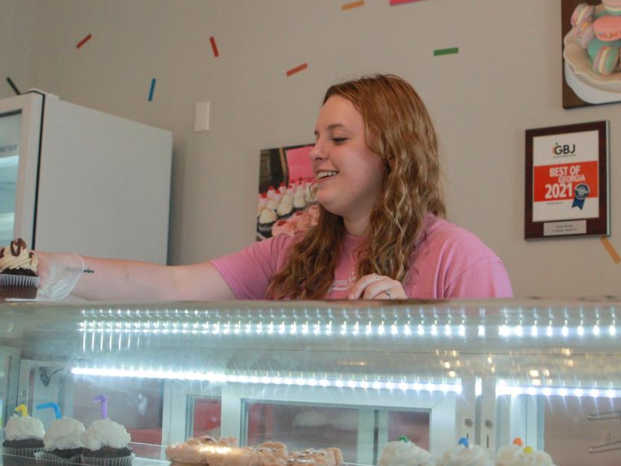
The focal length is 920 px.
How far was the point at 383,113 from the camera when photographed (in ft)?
7.00

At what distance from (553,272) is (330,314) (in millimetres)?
1810

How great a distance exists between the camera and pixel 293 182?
360 centimetres

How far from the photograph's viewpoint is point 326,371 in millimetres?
1422

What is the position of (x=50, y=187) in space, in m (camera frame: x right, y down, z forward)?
(-0.95, -0.17, 3.43)

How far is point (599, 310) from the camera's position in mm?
1086

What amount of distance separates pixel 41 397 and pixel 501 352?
0.92 metres

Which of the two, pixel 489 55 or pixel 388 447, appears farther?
pixel 489 55

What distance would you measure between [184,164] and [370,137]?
2.01 metres

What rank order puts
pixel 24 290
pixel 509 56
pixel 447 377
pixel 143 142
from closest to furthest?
1. pixel 447 377
2. pixel 24 290
3. pixel 509 56
4. pixel 143 142

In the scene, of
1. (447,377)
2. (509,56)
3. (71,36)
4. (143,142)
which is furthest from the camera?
(71,36)

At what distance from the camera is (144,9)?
4252 millimetres

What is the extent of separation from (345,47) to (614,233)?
1317 millimetres

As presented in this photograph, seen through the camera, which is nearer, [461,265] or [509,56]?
[461,265]

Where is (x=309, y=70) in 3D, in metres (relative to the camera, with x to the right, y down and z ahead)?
(0.00, -0.65, 3.66)

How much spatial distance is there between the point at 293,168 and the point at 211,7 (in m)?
0.91

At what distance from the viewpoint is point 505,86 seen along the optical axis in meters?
3.12

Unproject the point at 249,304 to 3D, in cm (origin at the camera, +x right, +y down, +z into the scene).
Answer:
(-8, 10, 130)

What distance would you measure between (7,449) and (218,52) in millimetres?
2552

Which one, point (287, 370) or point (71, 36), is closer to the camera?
point (287, 370)

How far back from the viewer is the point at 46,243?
3.40 m

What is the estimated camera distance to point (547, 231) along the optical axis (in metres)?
2.94

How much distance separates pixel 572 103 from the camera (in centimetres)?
295
